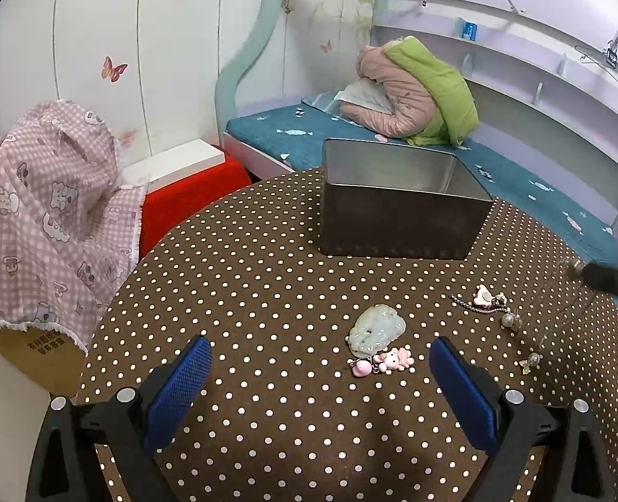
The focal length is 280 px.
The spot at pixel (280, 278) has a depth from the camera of 214 mm.
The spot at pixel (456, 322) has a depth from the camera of 184 mm.
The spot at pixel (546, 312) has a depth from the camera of 186 mm.
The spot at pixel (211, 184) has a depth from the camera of 1110 mm.
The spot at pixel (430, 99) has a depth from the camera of 1042 mm.
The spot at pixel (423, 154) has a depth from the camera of 255 mm.
